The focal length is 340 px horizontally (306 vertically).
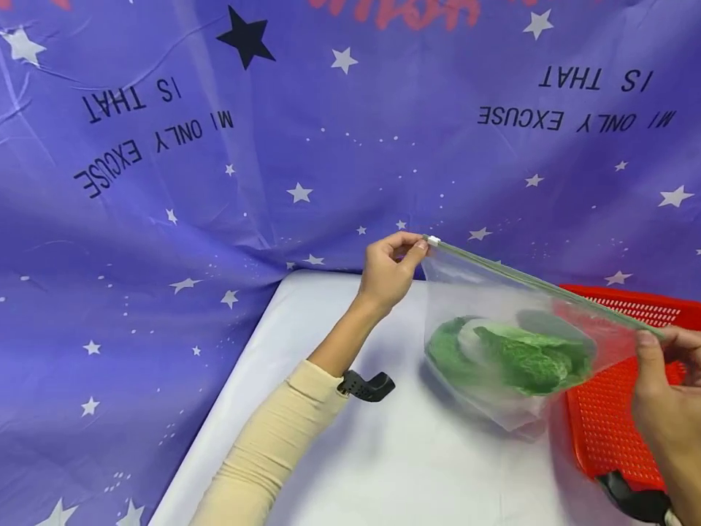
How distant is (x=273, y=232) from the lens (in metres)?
0.67

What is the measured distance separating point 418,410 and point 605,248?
489mm

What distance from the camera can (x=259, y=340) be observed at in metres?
0.67

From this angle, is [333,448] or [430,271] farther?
[333,448]

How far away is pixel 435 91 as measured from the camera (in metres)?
0.46

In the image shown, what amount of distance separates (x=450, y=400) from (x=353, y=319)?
28.8 cm

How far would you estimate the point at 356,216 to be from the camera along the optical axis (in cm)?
65.0

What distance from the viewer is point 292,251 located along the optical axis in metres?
0.74

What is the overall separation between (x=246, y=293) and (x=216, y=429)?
27.4 centimetres

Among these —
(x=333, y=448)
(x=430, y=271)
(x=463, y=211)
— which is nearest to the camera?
(x=430, y=271)

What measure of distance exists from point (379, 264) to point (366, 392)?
0.17m

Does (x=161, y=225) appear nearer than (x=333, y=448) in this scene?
Yes

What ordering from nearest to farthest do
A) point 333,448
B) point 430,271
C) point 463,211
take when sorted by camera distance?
point 430,271
point 333,448
point 463,211

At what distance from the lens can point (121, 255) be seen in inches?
16.89

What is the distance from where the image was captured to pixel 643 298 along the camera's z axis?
569 millimetres

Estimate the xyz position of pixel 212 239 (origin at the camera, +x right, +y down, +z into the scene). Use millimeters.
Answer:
(-225, -42, 589)

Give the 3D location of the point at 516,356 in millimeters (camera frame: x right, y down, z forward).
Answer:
(190, 119, 374)

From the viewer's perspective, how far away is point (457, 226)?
2.053ft

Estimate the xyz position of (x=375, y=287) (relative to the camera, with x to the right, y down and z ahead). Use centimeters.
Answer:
(3.0, 3.2, 40.2)

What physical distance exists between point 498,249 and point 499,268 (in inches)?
13.18

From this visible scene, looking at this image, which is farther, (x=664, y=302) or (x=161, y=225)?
(x=664, y=302)

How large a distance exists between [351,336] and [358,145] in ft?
1.05

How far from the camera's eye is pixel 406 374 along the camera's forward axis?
600 mm
